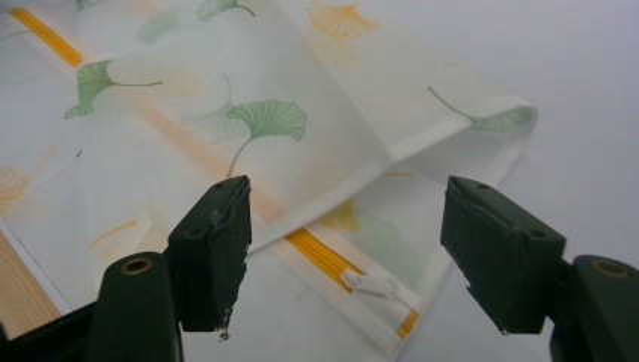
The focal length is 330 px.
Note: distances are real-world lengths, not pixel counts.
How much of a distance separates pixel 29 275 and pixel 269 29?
0.746ft

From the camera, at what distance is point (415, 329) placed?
14.0 centimetres

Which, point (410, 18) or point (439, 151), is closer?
point (439, 151)

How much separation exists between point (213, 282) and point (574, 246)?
0.573 ft

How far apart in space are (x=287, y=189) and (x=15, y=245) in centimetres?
14.3

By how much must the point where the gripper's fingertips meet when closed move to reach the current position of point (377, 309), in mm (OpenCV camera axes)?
(16, 49, 28)

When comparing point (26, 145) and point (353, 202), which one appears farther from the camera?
point (26, 145)

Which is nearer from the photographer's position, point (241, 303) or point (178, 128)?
point (241, 303)

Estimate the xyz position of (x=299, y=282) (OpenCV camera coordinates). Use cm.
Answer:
(-0.9, 4.7, 15.2)

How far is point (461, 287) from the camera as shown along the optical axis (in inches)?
5.93

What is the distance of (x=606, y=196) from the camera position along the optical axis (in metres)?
0.176

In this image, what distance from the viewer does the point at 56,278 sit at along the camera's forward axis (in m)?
0.159

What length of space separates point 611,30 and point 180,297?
36.3cm

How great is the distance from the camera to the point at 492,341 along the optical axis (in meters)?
0.139

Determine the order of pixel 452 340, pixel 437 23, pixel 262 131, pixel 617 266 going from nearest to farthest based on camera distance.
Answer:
pixel 617 266
pixel 452 340
pixel 262 131
pixel 437 23

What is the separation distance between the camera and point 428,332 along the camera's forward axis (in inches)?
5.53

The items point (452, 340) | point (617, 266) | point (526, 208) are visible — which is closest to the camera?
point (617, 266)

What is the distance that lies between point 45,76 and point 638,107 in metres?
0.416

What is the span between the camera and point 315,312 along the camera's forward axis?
14.5 cm

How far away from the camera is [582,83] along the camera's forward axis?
22.7cm

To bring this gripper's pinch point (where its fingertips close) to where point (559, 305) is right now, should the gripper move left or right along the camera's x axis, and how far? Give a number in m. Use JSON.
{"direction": "right", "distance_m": 0.040}

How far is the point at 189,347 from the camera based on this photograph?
5.49 inches

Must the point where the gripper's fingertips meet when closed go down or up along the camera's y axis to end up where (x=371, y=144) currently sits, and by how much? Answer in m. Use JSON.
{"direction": "up", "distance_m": 0.028}

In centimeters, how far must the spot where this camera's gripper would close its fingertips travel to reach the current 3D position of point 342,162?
7.9

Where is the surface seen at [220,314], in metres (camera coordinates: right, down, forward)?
(-0.022, 0.030, 0.073)

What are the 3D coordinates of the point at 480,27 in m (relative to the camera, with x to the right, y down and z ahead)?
(0.132, -0.125, 0.267)
